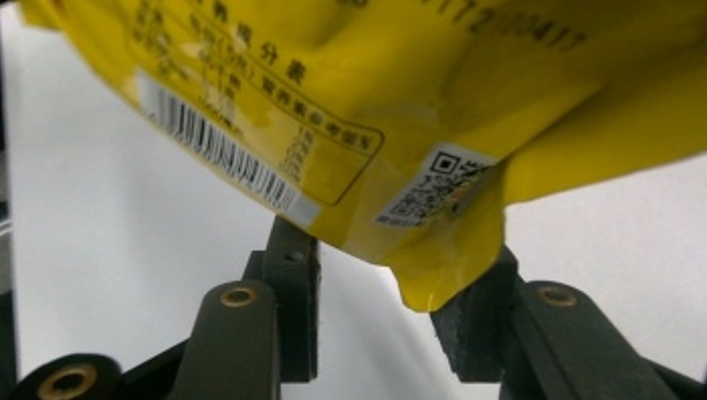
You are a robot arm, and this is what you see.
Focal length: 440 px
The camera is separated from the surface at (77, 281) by 165 millimetres.
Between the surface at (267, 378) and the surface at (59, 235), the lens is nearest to the surface at (267, 378).
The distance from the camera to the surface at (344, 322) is 140 millimetres.
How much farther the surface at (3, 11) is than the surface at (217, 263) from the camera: 149 millimetres.
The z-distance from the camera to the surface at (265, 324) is 64 millimetres.
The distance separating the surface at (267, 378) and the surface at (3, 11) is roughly 387 millimetres.
